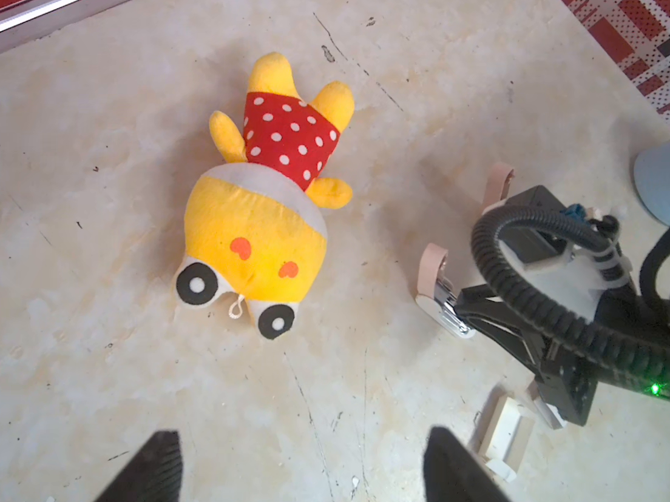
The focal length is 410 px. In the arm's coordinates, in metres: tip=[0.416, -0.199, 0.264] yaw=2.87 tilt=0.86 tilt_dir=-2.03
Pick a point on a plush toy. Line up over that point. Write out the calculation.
Plush toy: pixel (253, 223)
Where the gripper would land: (226, 413)
Gap right in the image ≈ 0.006 m
Gap up in the image ≈ 0.119 m
Image right, in the arm's axes = (cos(yaw), sin(yaw)) = (cos(2.87), sin(2.87)) = (-0.963, 0.268)
Image up, in the arm's axes = (-sin(yaw), cos(yaw)) = (-0.268, -0.963)
Move = gap right × image right + gap up × image up = 0.006 × (-0.963, 0.268) + 0.119 × (-0.268, -0.963) = (-0.038, -0.113) m
Goal = tip + move = (0.416, -0.199) + (-0.038, -0.113) = (0.378, -0.312) m
Distance to move = √((-0.038)² + (-0.113)²) = 0.119 m
Lined up already (within 0.02 m)? 0.119 ≥ 0.02, so no
